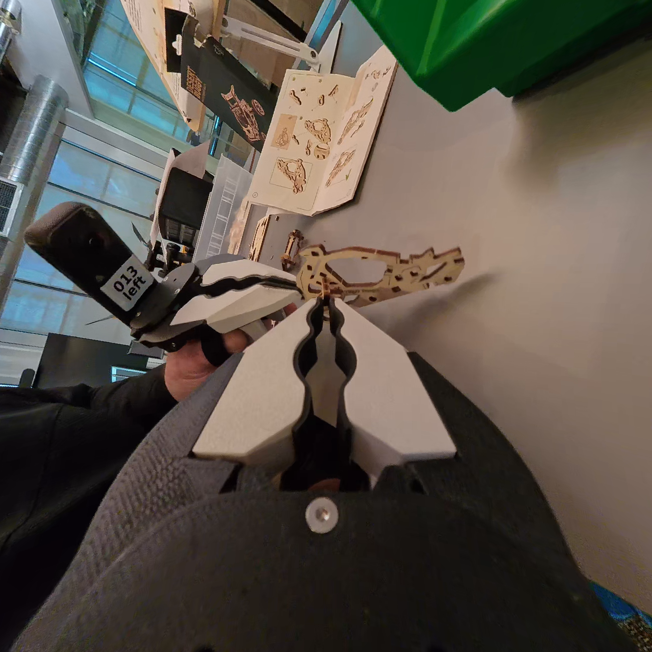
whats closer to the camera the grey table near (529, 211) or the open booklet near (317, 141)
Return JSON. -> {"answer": "grey table"}
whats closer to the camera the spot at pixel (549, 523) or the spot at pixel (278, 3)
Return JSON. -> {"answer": "spot at pixel (549, 523)"}
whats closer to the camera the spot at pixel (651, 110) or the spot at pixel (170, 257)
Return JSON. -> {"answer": "spot at pixel (651, 110)"}
